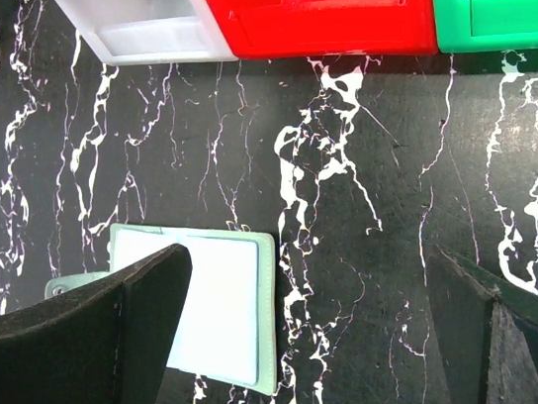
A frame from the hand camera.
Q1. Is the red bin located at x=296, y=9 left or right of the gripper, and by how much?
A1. About 0.6 centimetres to the left.

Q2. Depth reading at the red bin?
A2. Estimated at 21.7 centimetres.

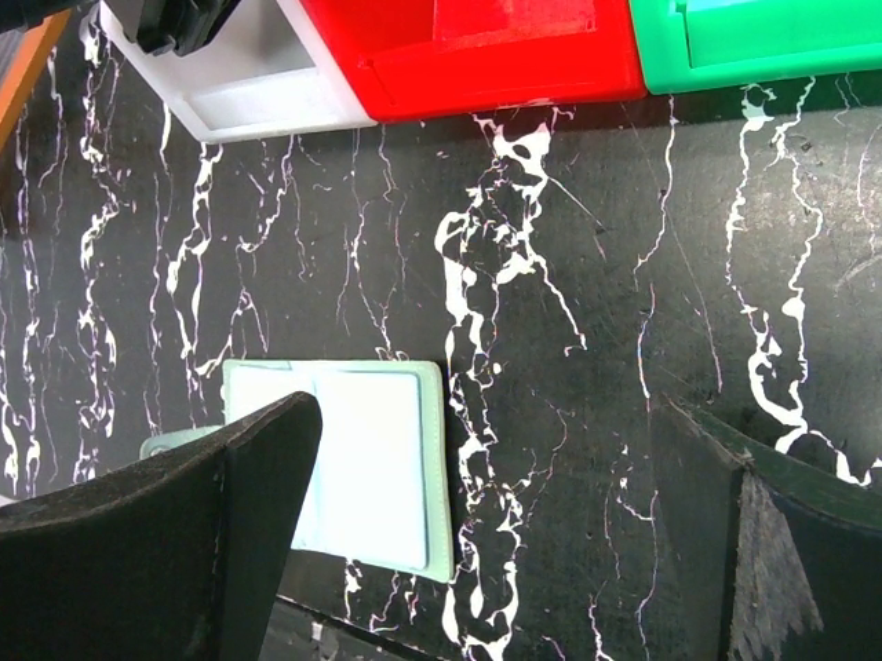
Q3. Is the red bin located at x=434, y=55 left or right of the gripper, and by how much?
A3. About 1.9 centimetres to the left.

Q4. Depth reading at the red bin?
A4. Estimated at 22.1 centimetres.

